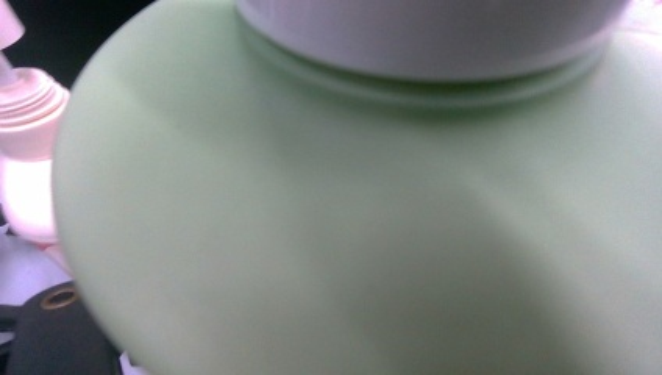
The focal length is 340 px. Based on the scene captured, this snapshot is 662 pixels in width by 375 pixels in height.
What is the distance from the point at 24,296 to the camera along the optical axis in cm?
29.1

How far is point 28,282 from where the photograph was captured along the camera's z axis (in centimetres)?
29.9

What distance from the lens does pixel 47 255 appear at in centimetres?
31.5

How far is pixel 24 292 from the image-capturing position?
0.961 feet
